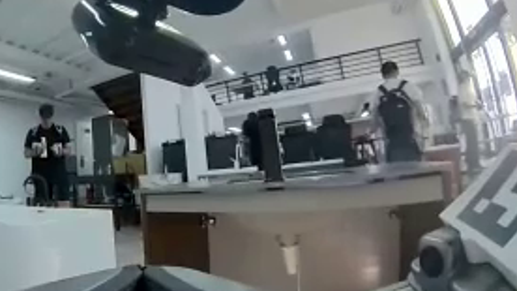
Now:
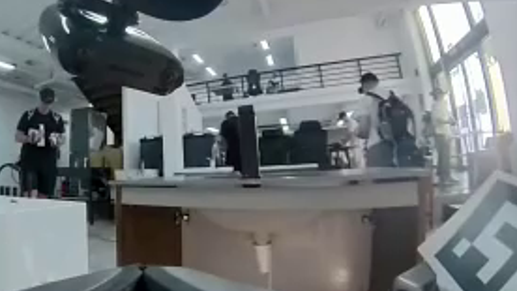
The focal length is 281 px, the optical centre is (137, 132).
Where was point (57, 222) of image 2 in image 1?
[83, 230]
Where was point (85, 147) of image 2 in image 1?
[108, 154]
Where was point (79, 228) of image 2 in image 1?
[106, 235]
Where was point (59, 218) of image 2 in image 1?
[85, 226]
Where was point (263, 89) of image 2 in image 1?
[283, 85]
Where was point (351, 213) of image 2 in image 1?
[377, 210]
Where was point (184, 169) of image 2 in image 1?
[208, 172]
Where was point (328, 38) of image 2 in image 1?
[346, 29]
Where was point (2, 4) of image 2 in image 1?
[18, 20]
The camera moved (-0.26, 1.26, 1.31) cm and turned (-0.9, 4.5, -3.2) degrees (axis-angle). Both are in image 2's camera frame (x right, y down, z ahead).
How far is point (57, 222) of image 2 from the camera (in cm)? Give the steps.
In image 1: (83, 230)
Lens distortion: small
Corrected for the turn = (83, 230) rotated by (0.9, -4.5, 3.2) degrees = (55, 223)
Shift in x = 55 − 57 = -2 px, too small to triangulate
Depth ≈ 173.8 cm
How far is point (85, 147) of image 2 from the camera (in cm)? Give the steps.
In image 1: (108, 154)
Lens distortion: small
Corrected for the turn = (108, 154) rotated by (0.9, -4.5, 3.2) degrees = (84, 148)
Shift in x = 84 − 85 = -1 px, too small to triangulate
Depth ≈ 524.9 cm
